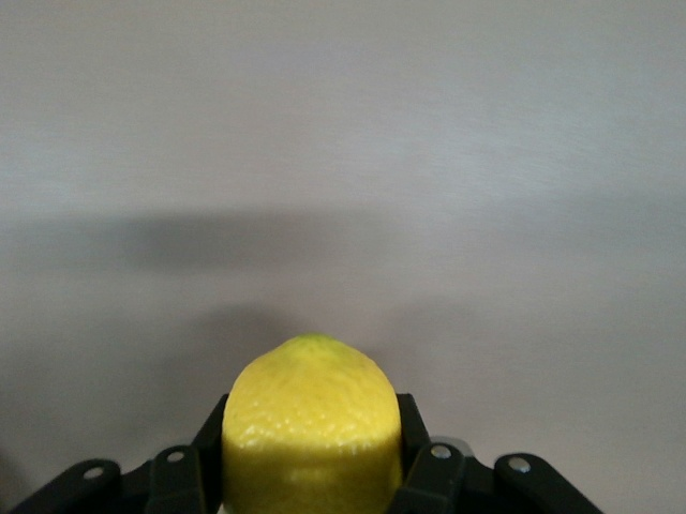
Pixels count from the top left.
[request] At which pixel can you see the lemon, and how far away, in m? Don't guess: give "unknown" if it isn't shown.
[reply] 311,428, 0.119 m
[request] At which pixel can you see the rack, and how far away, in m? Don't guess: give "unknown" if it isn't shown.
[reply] unknown
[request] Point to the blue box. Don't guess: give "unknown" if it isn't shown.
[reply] unknown
